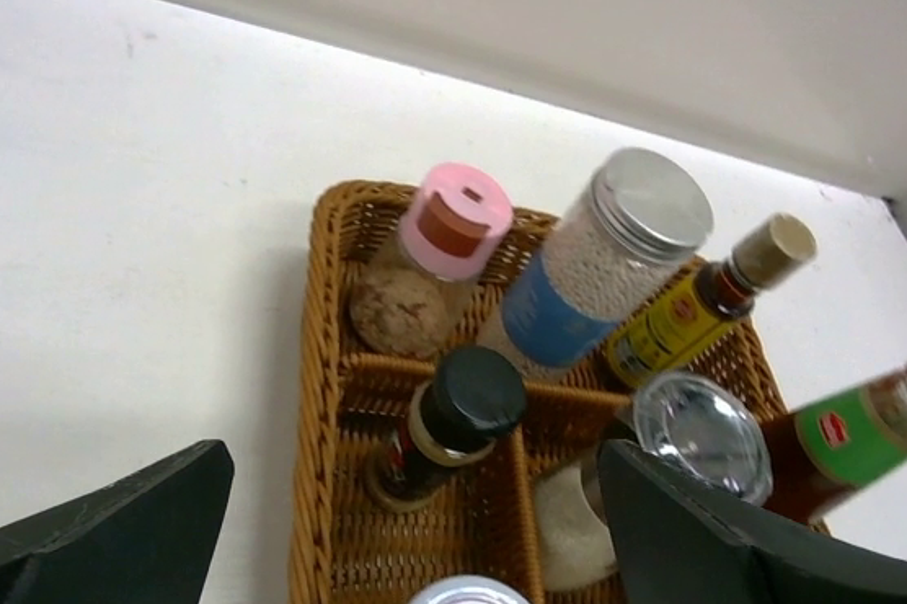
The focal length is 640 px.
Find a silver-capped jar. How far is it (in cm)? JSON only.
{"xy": [633, 227], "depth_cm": 27.1}
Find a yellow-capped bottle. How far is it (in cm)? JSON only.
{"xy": [713, 297], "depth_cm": 33.4}
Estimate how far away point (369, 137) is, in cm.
47.8
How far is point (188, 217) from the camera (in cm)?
38.4
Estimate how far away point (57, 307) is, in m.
0.33
